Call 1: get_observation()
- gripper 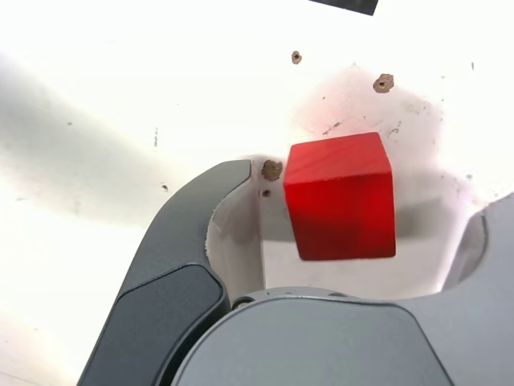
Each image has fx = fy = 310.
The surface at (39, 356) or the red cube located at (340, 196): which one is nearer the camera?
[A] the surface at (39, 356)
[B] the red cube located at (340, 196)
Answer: [B] the red cube located at (340, 196)
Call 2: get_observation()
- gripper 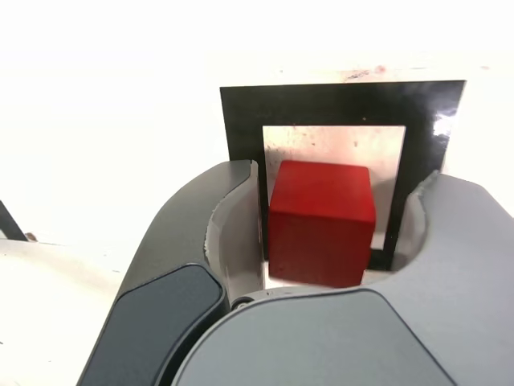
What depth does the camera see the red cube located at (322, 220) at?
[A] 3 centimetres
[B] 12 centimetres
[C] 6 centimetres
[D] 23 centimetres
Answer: [B] 12 centimetres
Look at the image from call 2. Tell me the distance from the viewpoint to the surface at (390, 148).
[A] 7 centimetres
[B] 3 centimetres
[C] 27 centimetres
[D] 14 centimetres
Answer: [D] 14 centimetres
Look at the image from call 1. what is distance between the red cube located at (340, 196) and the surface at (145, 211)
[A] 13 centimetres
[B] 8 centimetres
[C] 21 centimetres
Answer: [A] 13 centimetres
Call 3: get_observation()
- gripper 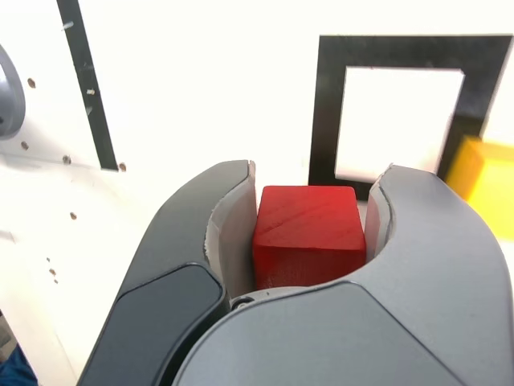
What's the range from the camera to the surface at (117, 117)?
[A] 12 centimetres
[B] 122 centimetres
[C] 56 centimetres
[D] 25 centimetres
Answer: [D] 25 centimetres
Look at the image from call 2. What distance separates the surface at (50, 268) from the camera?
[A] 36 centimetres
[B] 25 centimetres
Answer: [B] 25 centimetres
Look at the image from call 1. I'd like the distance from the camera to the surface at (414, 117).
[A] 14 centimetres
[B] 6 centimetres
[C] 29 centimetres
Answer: [A] 14 centimetres
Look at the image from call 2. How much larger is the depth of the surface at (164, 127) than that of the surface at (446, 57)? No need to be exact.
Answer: 4 centimetres.
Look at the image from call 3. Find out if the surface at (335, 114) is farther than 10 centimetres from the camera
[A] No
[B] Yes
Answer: [B] Yes
